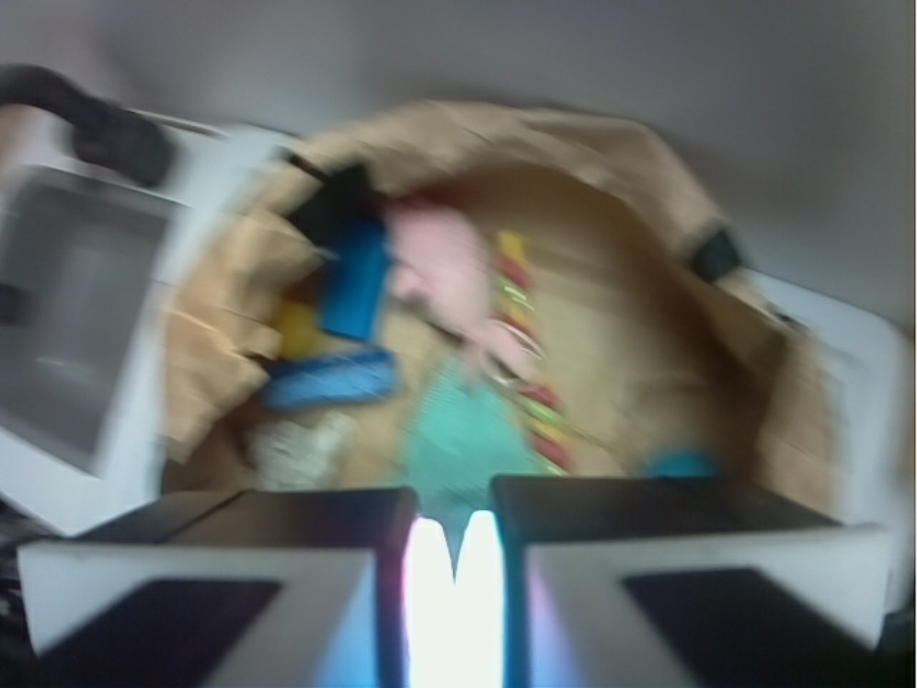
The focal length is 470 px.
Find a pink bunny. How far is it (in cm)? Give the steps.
Location: (431, 285)
Opposite edges: (408, 201), (480, 369)
Span in the image = sqrt((480 - 408)**2 + (369 - 201)**2) = 183 px
Physical span ~ 9.7 cm
Distance = focal length * physical span / span in the image = 470 * 9.7 / 183 = 24.9 cm
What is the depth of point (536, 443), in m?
0.250
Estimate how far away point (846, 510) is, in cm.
24.2
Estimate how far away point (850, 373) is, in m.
0.251
